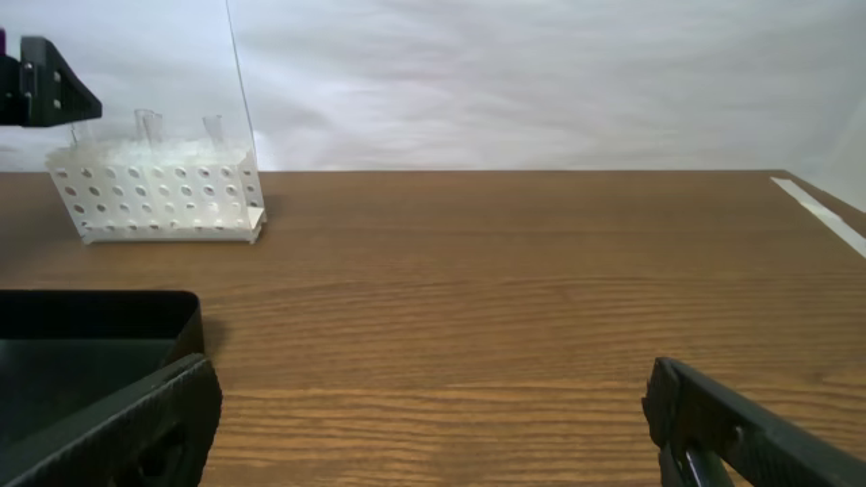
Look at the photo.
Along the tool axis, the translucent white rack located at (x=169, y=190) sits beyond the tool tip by 298 millimetres.
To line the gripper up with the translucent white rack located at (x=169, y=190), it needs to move 273 millimetres to the left.
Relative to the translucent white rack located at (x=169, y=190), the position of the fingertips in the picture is lower.
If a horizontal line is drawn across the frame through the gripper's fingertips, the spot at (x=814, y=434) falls below it.
